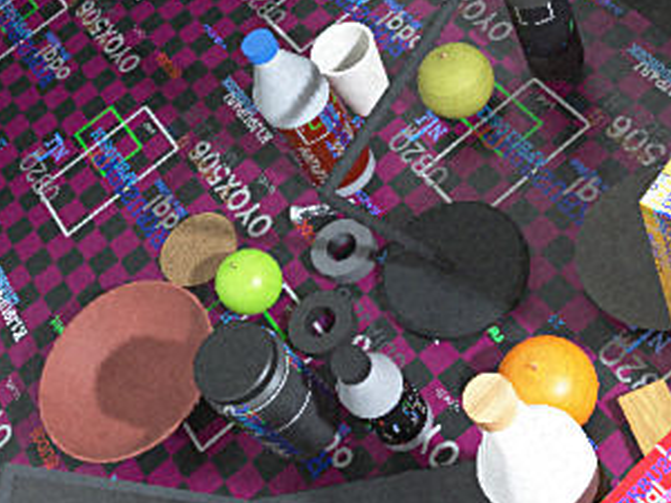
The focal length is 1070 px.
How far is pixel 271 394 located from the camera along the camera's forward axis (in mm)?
873

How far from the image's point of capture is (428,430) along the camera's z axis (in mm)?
944

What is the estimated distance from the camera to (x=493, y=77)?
1064 mm

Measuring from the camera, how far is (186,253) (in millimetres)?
1142

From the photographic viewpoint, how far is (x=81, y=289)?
3.864ft

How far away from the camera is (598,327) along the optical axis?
0.932 metres

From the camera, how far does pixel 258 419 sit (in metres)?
0.889

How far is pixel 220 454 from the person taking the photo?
1017 mm
